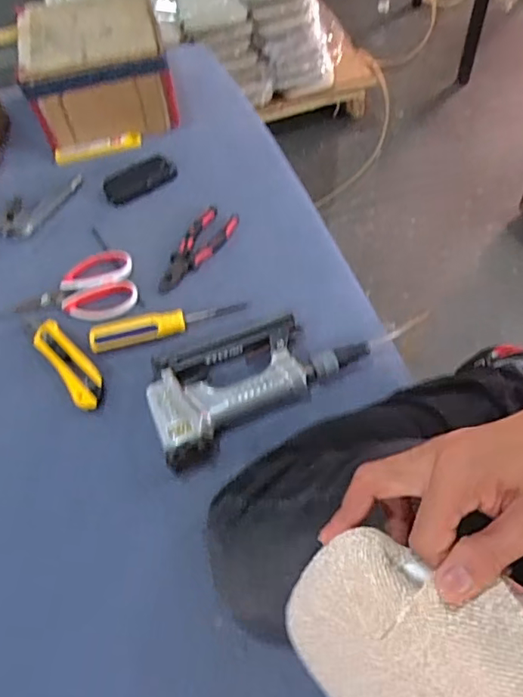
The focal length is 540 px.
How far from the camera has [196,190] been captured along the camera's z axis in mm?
796

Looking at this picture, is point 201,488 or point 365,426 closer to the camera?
point 365,426

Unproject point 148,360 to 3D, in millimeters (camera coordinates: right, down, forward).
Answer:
(-135, 15, 651)

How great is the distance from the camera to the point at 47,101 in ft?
2.604

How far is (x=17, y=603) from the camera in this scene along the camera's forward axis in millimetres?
574

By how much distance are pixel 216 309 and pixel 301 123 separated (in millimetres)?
1583

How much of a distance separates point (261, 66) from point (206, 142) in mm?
1214

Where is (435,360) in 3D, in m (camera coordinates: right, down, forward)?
(0.498, 0.035, 1.552)

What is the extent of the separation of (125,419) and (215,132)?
51.4 cm

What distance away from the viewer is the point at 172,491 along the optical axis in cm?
58.9

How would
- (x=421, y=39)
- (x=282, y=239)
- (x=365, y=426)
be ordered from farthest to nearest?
(x=421, y=39) → (x=282, y=239) → (x=365, y=426)

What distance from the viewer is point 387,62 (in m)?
2.303

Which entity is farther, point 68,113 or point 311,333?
point 68,113

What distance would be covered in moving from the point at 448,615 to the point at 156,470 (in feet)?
1.245

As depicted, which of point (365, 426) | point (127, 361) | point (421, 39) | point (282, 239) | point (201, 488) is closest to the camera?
point (365, 426)

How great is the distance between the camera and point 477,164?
1966mm

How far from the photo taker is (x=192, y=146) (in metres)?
0.857

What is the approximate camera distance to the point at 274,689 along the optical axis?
1.737ft

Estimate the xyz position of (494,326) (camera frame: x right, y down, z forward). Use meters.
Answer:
(0.689, -0.066, 1.600)

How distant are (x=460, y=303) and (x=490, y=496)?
1468 millimetres

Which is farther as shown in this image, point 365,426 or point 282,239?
point 282,239

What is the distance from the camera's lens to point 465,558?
280mm

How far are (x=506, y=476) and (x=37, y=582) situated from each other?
505 millimetres
